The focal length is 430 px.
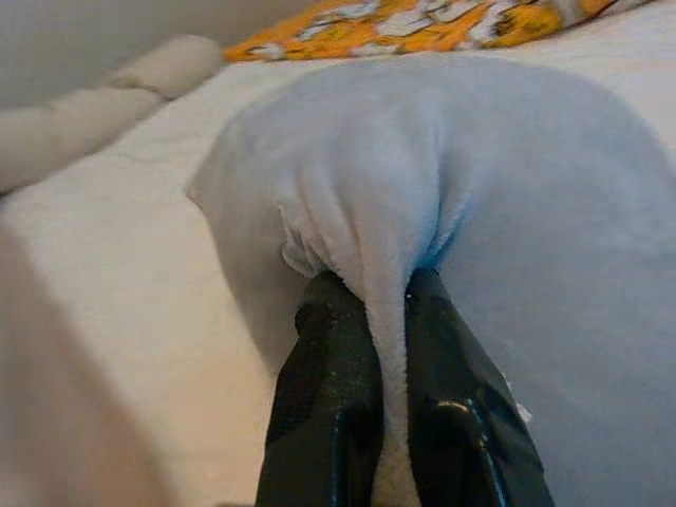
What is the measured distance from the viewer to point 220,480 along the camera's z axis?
32.3cm

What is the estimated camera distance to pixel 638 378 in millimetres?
92

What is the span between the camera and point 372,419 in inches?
2.42

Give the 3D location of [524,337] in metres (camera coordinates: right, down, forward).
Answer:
(0.042, 0.020, 0.098)

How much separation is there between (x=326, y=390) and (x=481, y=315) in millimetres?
52

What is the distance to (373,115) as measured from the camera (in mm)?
121

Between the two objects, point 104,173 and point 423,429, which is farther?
point 104,173

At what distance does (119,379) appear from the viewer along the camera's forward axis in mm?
433

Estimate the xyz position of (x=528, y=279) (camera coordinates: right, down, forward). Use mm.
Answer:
(46, 7, 105)

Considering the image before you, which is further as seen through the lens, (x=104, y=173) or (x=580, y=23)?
(x=104, y=173)

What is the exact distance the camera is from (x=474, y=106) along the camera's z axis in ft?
0.440

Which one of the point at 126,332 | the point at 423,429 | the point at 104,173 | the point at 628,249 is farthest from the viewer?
the point at 104,173

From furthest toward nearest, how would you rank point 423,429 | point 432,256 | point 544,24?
point 544,24
point 432,256
point 423,429

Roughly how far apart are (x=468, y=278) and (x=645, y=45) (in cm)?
75.6

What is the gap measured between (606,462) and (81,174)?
1.034 metres

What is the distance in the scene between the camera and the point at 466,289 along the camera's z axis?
100 millimetres

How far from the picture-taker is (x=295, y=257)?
10.2cm

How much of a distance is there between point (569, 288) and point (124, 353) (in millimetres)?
470

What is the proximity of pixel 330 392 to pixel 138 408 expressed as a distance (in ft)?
1.334

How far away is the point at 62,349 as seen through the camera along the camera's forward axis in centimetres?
46.2

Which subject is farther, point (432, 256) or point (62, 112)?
point (62, 112)

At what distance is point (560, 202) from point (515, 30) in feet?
2.499

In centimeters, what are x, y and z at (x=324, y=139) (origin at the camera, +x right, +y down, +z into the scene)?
(-0.5, -3.1, 11.6)
